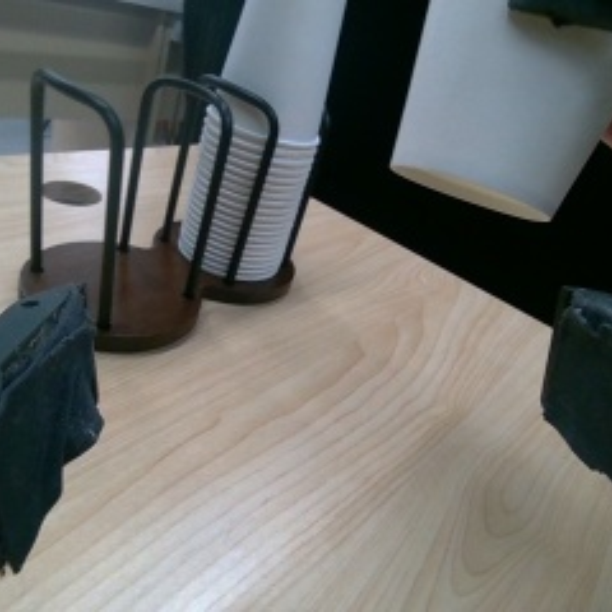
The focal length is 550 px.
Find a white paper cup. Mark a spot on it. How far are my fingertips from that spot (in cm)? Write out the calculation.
Where the fingertips would meet: at (315, 337), depth ~ 11.2 cm
White paper cup: at (521, 82), depth ~ 15.0 cm
Forward = object depth - fingertip depth = 15.0 - 11.2 = 3.8 cm
Right of the fingertips ~ 6.0 cm
Down from the fingertips ~ -6.7 cm
Total distance = sqrt(forward**2 + right**2 + down**2) = sqrt(3.8**2 + 6.0**2 + (-6.7)**2) = 9.8 cm
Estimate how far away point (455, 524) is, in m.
0.26
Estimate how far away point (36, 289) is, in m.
0.31
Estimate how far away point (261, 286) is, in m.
0.38
